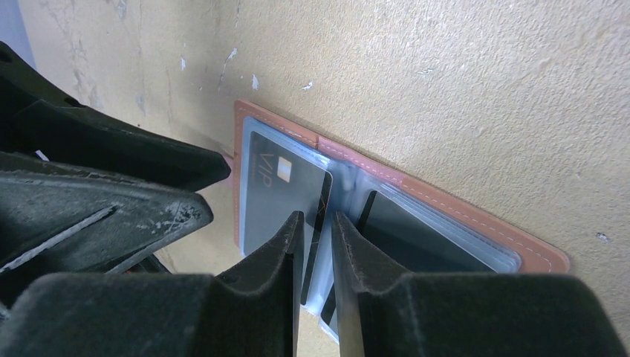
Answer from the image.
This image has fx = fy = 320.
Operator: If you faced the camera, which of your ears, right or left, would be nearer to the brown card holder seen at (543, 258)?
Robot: Left
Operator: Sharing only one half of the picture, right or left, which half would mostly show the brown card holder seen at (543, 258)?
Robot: Right
